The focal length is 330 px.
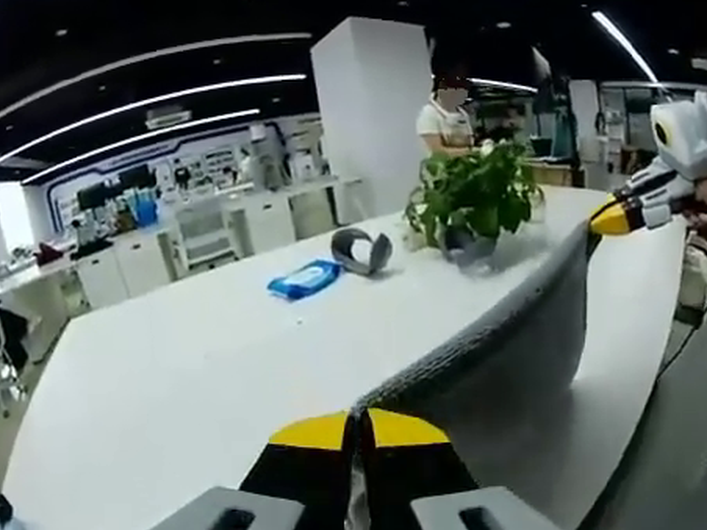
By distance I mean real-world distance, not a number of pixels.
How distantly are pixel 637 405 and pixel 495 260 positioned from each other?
56.1 cm

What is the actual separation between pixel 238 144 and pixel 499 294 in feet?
19.953

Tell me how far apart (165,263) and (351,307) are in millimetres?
2355

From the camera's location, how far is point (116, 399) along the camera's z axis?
0.457 metres

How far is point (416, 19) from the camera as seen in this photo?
318.6 cm

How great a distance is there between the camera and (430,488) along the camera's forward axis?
61 mm

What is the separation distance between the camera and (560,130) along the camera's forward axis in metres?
1.668

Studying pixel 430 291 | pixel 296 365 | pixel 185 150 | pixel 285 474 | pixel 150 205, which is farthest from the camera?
pixel 185 150

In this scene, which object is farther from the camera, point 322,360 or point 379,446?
point 322,360

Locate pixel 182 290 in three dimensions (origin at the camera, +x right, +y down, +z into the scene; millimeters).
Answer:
(-549, 81, 961)

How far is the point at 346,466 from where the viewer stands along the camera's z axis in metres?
0.074

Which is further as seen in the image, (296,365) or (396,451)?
(296,365)

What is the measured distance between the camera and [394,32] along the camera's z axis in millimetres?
3130

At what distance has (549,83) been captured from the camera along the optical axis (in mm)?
1615

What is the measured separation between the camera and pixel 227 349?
59.7cm

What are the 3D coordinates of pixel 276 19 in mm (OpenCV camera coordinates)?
(-920, -2767, 2927)

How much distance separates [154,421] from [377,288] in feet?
1.795
